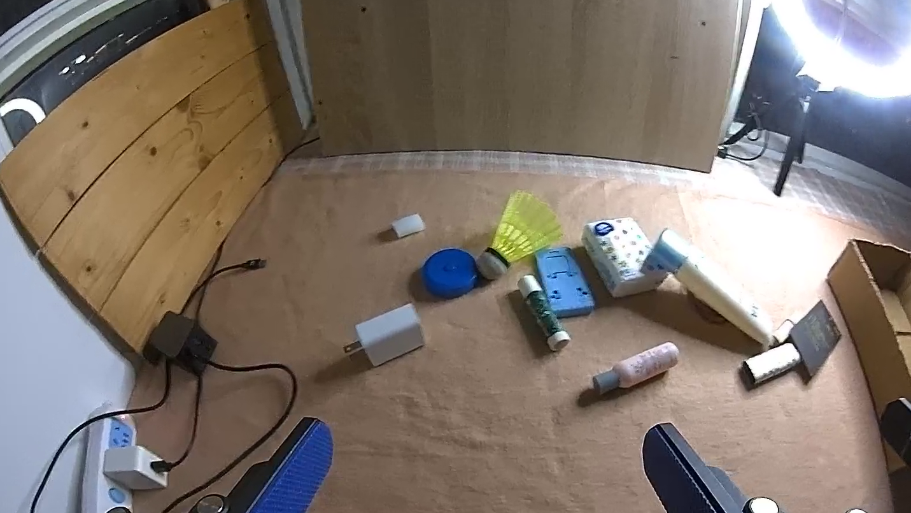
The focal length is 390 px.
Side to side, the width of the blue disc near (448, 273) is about 50 millimetres.
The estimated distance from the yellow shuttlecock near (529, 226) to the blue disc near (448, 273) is 85 millimetres.
